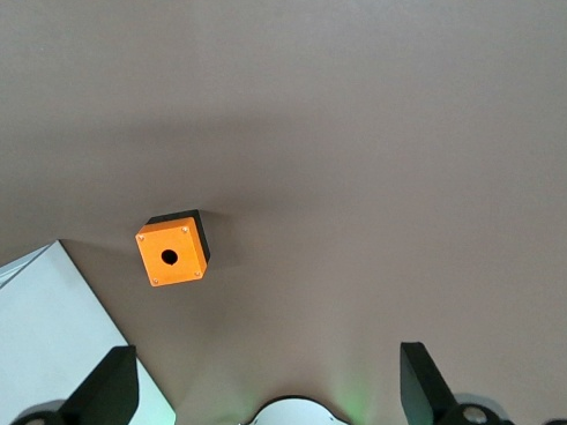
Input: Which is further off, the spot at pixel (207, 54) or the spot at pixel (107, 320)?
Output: the spot at pixel (107, 320)
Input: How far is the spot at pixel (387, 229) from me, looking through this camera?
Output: approximately 642 mm
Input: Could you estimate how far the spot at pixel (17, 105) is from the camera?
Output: approximately 593 mm
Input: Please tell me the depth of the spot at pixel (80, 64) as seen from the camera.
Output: approximately 571 mm
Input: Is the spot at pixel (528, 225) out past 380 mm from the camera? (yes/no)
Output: yes
